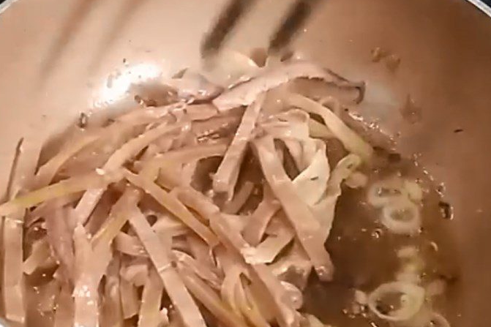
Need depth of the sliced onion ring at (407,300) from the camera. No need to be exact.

~20 inches

